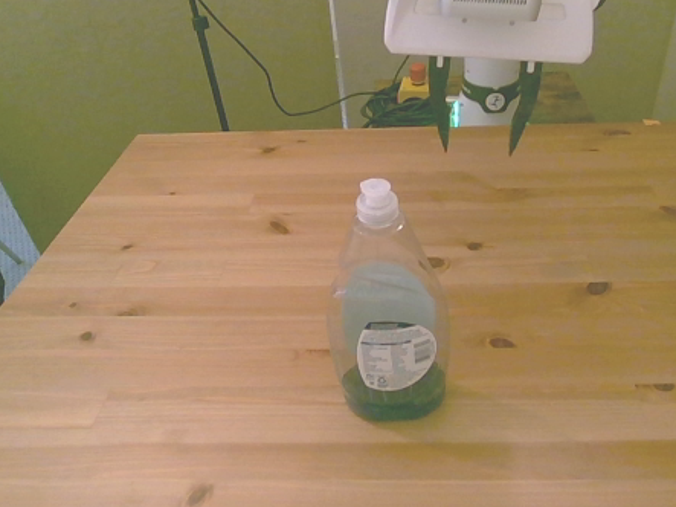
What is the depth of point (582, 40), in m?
0.559
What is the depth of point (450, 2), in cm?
56.8
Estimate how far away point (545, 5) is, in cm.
55.6
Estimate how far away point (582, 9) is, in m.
0.550
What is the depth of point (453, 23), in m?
0.571
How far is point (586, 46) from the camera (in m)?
0.560
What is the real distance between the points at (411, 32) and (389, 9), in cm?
3.0
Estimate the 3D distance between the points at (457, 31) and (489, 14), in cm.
3.4
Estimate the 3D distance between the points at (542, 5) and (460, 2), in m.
0.077
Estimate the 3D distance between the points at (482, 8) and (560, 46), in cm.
8.2
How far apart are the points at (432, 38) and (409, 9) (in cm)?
3.5
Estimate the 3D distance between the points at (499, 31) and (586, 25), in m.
0.080
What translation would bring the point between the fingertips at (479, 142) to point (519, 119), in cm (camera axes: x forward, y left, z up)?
-2.5, -3.7, 2.2
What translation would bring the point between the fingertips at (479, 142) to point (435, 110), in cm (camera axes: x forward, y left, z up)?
-1.6, 4.7, 3.2
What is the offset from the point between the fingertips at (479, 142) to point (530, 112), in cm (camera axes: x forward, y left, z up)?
-2.9, -4.6, 2.9
